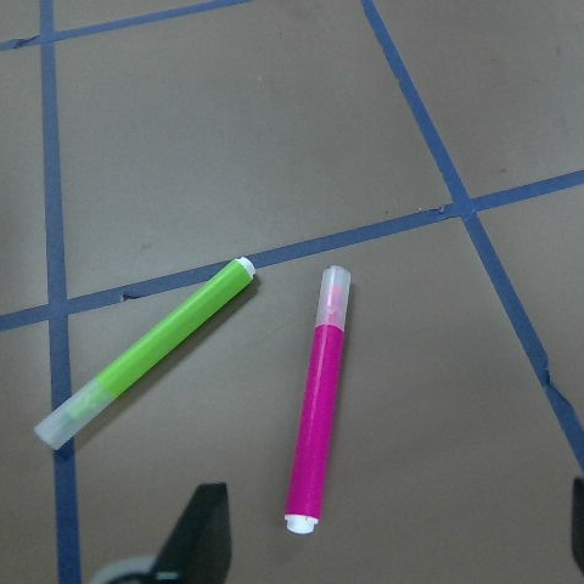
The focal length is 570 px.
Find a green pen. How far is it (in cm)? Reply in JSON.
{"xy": [145, 353], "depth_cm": 28.6}
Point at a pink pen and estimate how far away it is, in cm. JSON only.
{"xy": [316, 402], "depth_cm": 27.4}
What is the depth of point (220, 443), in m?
0.277
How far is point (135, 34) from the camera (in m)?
0.423
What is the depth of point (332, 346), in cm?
28.7
